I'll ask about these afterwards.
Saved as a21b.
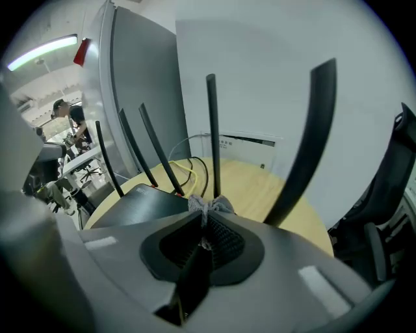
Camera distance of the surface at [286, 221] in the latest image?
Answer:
Roughly 0.148 m.
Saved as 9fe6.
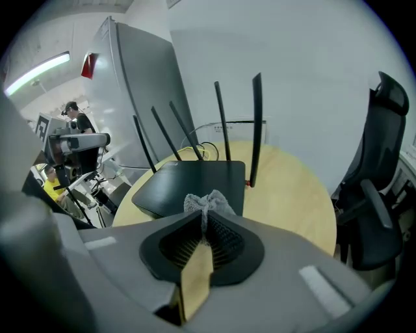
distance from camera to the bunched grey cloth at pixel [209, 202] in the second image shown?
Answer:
0.119 m or so.
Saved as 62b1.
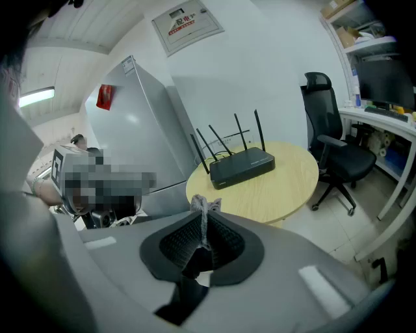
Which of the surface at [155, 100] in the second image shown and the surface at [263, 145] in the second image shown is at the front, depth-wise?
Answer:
The surface at [263, 145] in the second image shown is nearer the lens.
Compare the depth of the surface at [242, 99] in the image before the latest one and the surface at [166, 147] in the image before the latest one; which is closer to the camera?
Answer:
the surface at [242, 99] in the image before the latest one
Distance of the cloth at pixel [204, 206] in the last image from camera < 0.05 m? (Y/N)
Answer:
N
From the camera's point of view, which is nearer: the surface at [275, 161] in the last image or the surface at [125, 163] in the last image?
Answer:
The closer one is the surface at [275, 161] in the last image.
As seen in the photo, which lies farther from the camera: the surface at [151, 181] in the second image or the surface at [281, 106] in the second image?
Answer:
I think the surface at [281, 106] in the second image.
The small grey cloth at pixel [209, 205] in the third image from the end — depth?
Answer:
About 0.117 m from the camera.
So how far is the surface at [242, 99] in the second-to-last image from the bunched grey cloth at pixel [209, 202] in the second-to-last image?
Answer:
Approximately 0.427 m.
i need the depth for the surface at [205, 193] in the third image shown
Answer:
That's 0.357 m.
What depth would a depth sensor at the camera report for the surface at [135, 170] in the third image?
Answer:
0.540 m from the camera.
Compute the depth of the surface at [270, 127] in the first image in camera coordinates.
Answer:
Roughly 0.271 m.
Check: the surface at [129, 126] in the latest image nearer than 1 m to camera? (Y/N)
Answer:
Y
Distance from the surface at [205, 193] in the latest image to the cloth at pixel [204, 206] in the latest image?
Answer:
Looks like 0.256 m.
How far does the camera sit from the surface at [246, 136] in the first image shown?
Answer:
The depth is 0.328 m.
